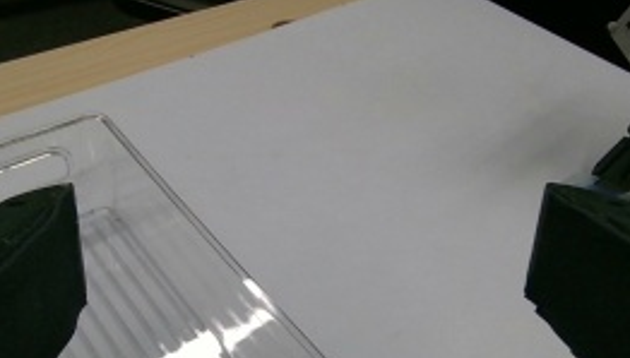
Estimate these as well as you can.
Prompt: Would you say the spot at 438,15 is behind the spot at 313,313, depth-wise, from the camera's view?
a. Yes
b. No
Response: a

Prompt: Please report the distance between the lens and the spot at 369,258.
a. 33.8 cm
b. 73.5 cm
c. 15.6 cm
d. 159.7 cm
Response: a

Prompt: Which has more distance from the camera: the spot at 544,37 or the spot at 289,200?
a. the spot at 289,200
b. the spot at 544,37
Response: b

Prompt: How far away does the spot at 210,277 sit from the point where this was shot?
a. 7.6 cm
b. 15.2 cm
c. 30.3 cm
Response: c

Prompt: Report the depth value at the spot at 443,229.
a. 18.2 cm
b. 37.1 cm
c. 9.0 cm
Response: b

